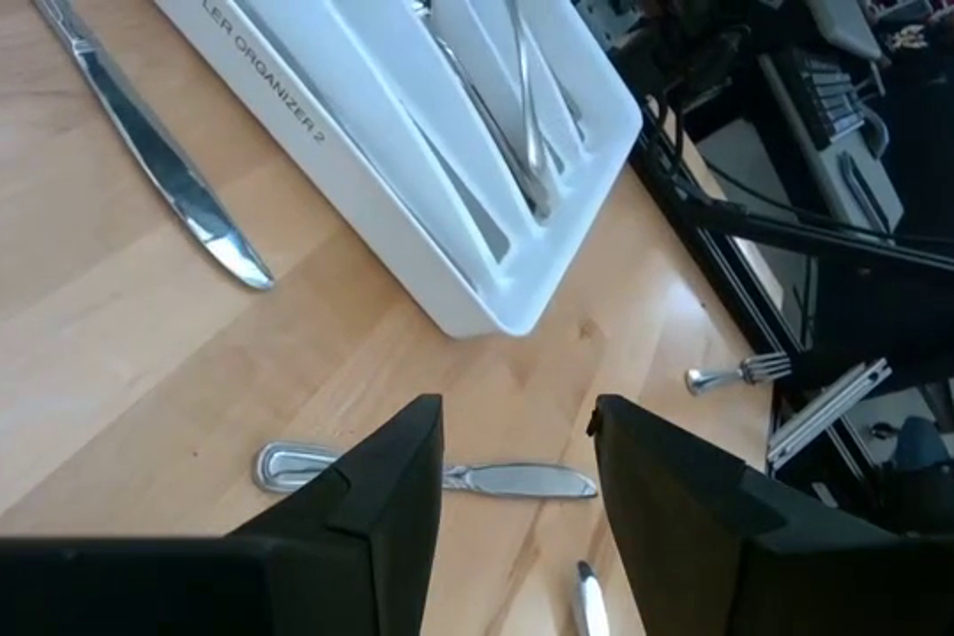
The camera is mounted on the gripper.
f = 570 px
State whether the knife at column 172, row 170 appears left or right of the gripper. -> left
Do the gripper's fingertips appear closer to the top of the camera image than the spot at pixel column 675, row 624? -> Yes.
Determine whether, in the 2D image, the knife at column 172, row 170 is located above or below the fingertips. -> Above.
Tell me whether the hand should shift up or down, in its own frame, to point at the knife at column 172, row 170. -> Up.
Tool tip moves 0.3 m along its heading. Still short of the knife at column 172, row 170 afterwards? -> No.
